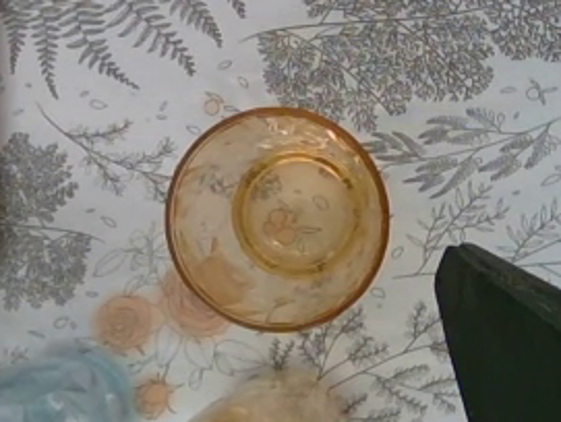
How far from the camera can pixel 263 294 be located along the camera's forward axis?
354 millimetres

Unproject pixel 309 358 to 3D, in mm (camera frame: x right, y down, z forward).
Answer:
(13, 69, 394)

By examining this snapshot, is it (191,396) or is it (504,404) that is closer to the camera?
(504,404)

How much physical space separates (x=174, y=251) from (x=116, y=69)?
0.444 feet

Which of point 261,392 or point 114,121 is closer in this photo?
point 261,392

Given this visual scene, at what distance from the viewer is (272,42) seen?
39.1cm

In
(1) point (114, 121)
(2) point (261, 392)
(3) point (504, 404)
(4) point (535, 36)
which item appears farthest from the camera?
(1) point (114, 121)

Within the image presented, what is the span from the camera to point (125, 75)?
400 millimetres

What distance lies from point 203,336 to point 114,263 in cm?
5.7

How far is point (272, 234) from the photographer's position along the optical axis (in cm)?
39.2

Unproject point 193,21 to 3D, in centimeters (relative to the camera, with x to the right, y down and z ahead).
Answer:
(-4.3, -9.4, 39.6)

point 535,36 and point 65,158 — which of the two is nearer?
point 535,36

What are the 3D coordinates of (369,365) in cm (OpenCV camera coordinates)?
(4.0, 7.1, 39.1)

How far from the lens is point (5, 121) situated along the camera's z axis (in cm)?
40.8

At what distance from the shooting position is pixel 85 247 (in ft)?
1.330

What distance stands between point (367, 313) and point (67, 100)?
18.1 cm

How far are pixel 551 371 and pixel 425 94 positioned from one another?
28.8 cm

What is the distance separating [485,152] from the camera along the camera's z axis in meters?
0.382

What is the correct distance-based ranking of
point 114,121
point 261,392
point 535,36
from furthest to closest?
1. point 114,121
2. point 535,36
3. point 261,392

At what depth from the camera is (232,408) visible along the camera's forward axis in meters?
0.284

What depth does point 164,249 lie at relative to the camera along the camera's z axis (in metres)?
0.401

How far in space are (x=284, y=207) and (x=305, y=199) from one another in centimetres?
1.1

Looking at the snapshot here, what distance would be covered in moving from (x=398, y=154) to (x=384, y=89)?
0.101ft
